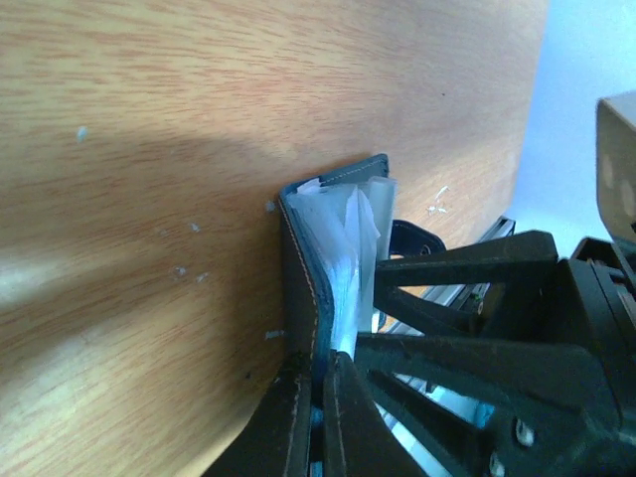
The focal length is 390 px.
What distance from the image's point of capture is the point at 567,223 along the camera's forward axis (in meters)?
0.617

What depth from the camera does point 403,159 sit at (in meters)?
0.233

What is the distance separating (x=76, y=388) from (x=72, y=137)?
61 millimetres

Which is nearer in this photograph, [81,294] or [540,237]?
[81,294]

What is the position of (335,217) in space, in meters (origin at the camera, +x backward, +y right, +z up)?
(-0.141, 0.007, 0.007)

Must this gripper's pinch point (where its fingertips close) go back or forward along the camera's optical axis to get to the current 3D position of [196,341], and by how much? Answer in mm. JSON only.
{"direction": "forward", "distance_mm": 32}

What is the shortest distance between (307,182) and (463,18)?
198 mm

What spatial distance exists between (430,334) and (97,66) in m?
0.158

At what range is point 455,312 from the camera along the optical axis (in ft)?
0.594

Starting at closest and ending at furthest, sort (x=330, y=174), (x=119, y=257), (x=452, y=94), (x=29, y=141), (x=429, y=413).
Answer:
(x=29, y=141) < (x=119, y=257) < (x=429, y=413) < (x=330, y=174) < (x=452, y=94)

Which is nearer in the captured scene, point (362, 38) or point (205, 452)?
point (205, 452)

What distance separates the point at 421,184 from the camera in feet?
0.873

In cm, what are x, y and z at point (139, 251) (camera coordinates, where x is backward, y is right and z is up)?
(-10.3, -4.7, -0.4)

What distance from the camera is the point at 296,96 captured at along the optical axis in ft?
0.464

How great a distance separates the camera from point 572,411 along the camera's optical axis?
94 mm

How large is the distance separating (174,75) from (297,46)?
0.175 feet

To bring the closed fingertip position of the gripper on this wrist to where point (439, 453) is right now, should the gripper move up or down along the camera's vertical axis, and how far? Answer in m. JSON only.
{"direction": "down", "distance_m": 0.040}

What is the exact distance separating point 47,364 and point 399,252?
16.0 centimetres

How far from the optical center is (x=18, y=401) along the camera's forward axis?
0.284ft

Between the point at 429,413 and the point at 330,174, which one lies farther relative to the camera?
the point at 330,174

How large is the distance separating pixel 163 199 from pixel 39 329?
0.138ft

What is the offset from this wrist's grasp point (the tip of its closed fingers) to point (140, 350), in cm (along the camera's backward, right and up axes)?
(-1.5, -5.0, 0.1)

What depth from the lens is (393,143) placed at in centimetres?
21.5

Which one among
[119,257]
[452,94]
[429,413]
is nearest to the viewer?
[119,257]

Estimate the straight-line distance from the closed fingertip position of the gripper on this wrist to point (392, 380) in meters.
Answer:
0.056

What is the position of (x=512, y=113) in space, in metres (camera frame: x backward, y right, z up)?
(-0.466, 0.238, 0.147)

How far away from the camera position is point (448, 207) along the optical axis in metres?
0.330
